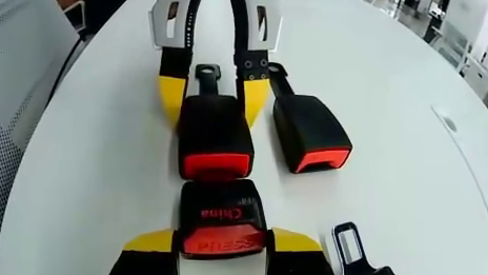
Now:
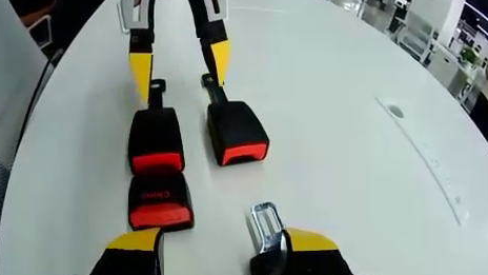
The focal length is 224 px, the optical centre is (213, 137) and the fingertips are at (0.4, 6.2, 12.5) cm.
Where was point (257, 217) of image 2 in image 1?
[337, 240]
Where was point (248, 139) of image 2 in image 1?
[330, 143]
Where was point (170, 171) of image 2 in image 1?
[234, 176]
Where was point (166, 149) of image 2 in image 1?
[229, 148]
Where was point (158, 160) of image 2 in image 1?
[220, 162]
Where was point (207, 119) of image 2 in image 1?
[274, 115]
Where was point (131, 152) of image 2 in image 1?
[182, 148]
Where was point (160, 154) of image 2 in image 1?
[222, 154]
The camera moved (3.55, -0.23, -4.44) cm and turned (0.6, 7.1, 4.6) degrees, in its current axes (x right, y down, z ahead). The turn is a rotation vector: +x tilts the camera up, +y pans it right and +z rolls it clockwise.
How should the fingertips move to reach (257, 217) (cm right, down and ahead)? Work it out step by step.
Match in image 1: (337, 240)
Lens distortion: too large to triangulate
Depth by eye ≈ 17.6 cm
Right of the camera ≈ 3.6 cm
Down from the camera ≈ 6.6 cm
Offset = (right, down, depth) - fingertips = (3.6, 6.6, 17.6) - (0.4, 6.2, 12.5) = (3.2, 0.4, 5.1) cm
Would the fingertips close on that exact spot? no
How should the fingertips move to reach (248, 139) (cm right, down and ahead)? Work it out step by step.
Match in image 1: (330, 143)
Lens distortion: too large to triangulate
Depth by eye ≈ 20.3 cm
Right of the camera = (x - centre x) × depth / focal length = (248 - 213) × 20.3 / 224 = 3.2 cm
Down from the camera = (y - centre y) × depth / focal length = (139 - 137) × 20.3 / 224 = 0.2 cm
Offset = (right, down, depth) - fingertips = (3.2, 0.2, 20.3) - (0.4, 6.2, 12.5) = (2.8, -6.0, 7.8) cm
Would the fingertips close on that exact spot? no
